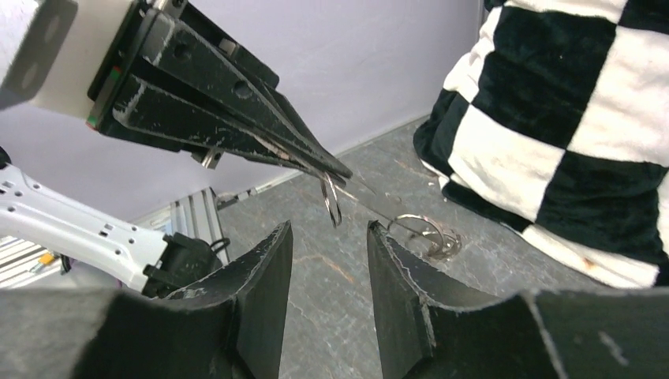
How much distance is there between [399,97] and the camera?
2.659 feet

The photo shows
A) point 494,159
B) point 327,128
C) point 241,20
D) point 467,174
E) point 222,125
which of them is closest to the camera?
point 222,125

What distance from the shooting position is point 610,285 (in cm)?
42.5

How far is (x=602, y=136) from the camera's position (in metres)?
0.40

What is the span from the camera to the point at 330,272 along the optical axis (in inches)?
20.76

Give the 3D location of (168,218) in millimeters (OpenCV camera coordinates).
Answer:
(-342, 57, 706)

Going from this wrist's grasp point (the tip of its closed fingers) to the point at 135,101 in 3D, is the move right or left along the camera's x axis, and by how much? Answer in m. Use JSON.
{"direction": "left", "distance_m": 0.082}

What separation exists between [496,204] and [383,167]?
0.752 feet

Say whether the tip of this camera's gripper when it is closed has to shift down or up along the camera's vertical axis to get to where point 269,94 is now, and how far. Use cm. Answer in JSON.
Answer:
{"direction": "up", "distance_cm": 7.6}

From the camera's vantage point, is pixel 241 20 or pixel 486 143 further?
pixel 241 20

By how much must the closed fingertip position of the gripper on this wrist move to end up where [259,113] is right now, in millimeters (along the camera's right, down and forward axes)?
(-36, -57, 26)

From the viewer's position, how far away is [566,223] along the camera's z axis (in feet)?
1.48

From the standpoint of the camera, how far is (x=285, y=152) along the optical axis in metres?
0.19

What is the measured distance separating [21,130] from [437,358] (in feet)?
2.42

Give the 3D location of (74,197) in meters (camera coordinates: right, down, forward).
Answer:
(-0.497, 0.014, 0.650)

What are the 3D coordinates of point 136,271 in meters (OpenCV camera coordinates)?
(-0.224, 0.092, 0.388)

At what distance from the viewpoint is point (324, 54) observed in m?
0.68

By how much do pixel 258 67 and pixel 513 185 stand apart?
16.20 inches

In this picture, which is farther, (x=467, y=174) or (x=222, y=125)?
(x=467, y=174)

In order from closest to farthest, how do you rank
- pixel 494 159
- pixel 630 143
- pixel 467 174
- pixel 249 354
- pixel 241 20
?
pixel 249 354, pixel 630 143, pixel 494 159, pixel 467 174, pixel 241 20

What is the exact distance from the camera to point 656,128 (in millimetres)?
384

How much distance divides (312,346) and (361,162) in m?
0.38

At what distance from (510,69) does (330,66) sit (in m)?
0.36

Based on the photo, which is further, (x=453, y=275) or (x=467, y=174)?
(x=467, y=174)

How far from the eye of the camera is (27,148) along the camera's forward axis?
1.879 feet

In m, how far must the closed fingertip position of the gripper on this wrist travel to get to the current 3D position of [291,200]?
0.52

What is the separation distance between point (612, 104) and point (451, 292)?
1.451 feet
